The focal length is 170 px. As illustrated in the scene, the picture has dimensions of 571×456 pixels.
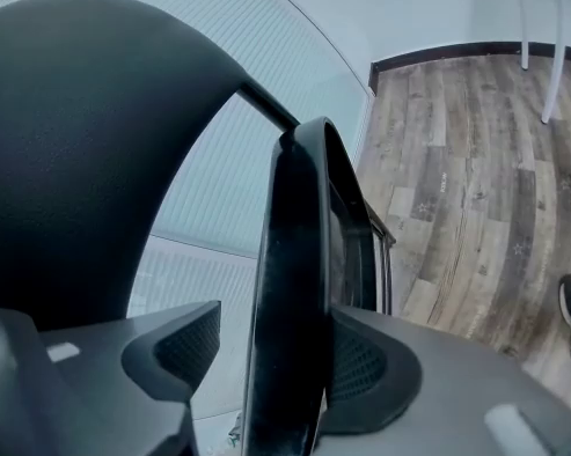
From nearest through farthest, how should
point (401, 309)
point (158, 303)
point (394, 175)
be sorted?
point (158, 303)
point (401, 309)
point (394, 175)

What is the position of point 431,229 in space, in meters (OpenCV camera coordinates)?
(0.585, 0.012, 0.600)

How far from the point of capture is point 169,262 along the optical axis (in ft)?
1.461

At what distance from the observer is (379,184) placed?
31.83 inches

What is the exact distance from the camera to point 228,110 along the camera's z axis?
449 millimetres

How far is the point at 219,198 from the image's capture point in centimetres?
50.4

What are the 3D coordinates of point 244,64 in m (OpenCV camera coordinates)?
(-0.123, -0.537, 0.431)

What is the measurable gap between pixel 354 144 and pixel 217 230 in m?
0.840

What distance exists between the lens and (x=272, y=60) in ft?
1.582

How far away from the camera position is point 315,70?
1.989 ft

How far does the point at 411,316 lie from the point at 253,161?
0.822m

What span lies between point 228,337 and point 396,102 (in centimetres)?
148.3

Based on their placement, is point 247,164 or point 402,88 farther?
point 402,88

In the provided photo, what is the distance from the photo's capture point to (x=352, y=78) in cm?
77.2

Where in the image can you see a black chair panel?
[297, 273]

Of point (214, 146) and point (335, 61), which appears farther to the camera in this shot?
point (335, 61)

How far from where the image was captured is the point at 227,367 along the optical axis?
2.178 feet

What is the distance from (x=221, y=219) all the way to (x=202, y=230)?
71 millimetres
